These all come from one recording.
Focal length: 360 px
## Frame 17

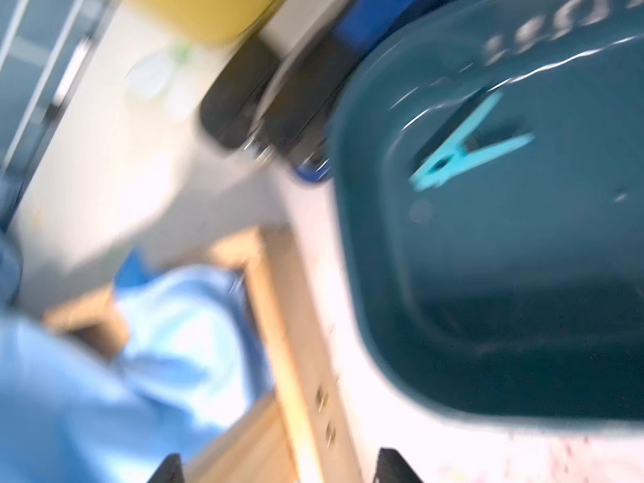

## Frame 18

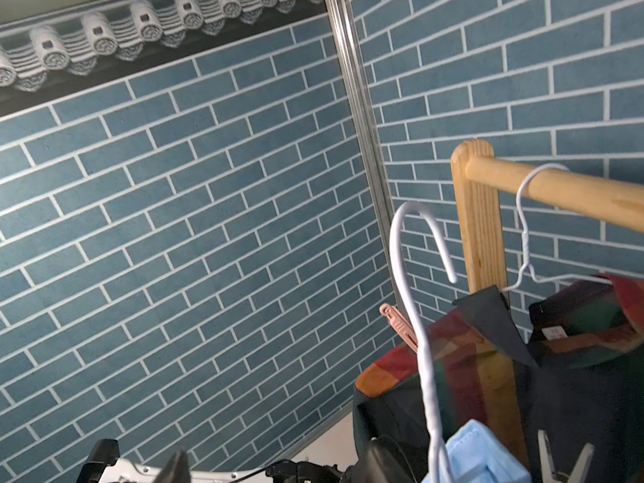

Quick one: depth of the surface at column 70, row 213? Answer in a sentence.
The surface at column 70, row 213 has a depth from the camera of 55.4 cm.

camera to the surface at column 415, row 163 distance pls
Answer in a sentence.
In this image, the depth of the surface at column 415, row 163 is roughly 79.8 cm.

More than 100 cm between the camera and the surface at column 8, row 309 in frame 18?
no

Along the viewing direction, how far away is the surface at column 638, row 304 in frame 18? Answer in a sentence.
Relative to the camera, the surface at column 638, row 304 in frame 18 sits at a depth of 38.4 cm.

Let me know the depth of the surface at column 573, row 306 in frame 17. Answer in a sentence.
The surface at column 573, row 306 in frame 17 is at a depth of 20.3 cm.

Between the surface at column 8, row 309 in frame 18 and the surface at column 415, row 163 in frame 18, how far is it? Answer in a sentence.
Measured point to point, the surface at column 415, row 163 in frame 18 and the surface at column 8, row 309 in frame 18 are 80.7 cm apart.

